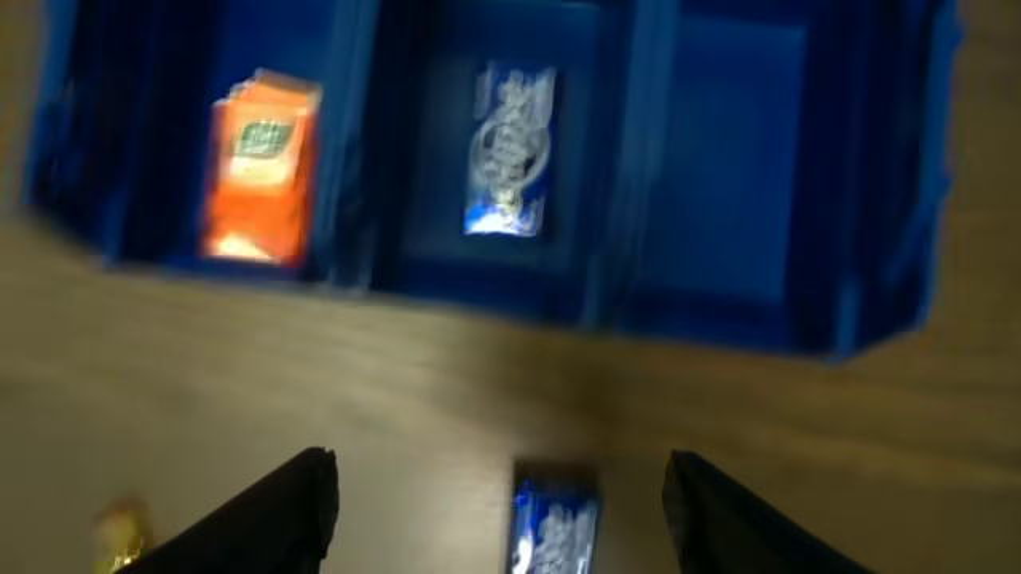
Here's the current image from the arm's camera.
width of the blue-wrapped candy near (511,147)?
3.4 centimetres
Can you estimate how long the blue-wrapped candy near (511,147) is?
7.4 centimetres
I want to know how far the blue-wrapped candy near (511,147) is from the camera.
22.1 centimetres
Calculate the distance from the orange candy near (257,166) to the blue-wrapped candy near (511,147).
10.0 centimetres
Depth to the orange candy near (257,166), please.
19.9 centimetres
